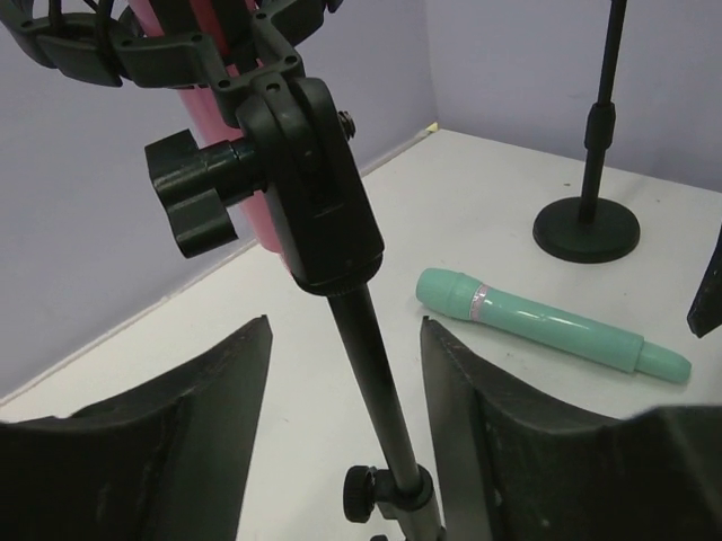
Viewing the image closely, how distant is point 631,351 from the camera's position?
351mm

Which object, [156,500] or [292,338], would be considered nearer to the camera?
[156,500]

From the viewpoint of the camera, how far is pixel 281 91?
7.9 cm

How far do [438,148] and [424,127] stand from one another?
10.0 centimetres

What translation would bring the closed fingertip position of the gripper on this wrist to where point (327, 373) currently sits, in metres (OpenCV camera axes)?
(-0.029, 0.076, 0.280)

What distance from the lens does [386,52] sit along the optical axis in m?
0.69

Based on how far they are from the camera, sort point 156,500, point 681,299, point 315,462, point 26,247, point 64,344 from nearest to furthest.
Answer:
point 156,500 → point 315,462 → point 681,299 → point 26,247 → point 64,344

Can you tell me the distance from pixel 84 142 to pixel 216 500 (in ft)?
1.60

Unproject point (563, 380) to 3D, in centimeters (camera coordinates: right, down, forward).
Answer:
(16.9, 8.9, 37.2)

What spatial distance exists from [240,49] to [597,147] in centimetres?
40.9

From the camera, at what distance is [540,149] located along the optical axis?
0.70 m

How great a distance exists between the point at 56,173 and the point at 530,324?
49.6 centimetres

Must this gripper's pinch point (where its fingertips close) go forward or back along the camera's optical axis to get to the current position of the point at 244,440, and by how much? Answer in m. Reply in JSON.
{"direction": "back", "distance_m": 0.031}

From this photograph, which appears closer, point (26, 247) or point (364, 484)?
point (364, 484)

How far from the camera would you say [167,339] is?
515 mm

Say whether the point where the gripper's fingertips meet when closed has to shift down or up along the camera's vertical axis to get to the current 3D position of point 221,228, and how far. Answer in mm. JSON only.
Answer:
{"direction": "up", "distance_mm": 27}

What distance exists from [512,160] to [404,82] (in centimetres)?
23.0

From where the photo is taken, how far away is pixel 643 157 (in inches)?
23.23

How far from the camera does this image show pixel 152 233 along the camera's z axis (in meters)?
0.55

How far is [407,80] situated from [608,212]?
407mm

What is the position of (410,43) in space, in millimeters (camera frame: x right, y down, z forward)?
(75, -377, 711)

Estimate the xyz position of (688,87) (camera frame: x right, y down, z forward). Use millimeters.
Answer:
(381, -221, 513)

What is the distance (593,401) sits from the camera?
1.158 feet

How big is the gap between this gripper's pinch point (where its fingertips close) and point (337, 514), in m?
0.24

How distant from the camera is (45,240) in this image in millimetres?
472

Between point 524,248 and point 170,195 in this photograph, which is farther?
point 524,248

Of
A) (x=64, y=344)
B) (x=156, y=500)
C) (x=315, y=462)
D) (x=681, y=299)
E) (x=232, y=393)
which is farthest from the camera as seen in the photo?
(x=64, y=344)
